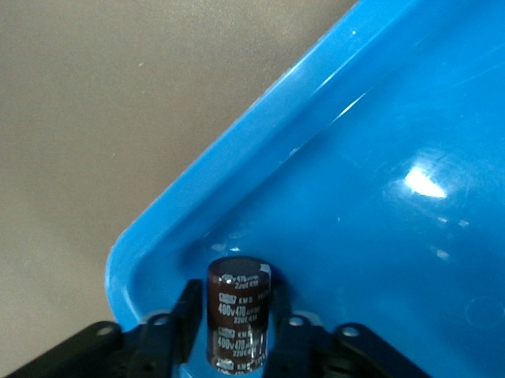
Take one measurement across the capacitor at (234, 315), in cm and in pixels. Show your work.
True size ≈ 2.7 cm
Opposite edges: (207, 315), (268, 315)
Apparent size = 268 - 207 = 61 px
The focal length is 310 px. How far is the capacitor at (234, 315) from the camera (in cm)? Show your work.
Depth = focal length · true size / apparent size = 310 · 2.7 / 61 = 13.7 cm
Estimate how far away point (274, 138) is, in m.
0.115
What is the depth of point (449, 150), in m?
0.127
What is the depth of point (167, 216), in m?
0.126
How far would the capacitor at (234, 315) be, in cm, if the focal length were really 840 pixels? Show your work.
Depth = focal length · true size / apparent size = 840 · 2.7 / 61 = 37.2 cm
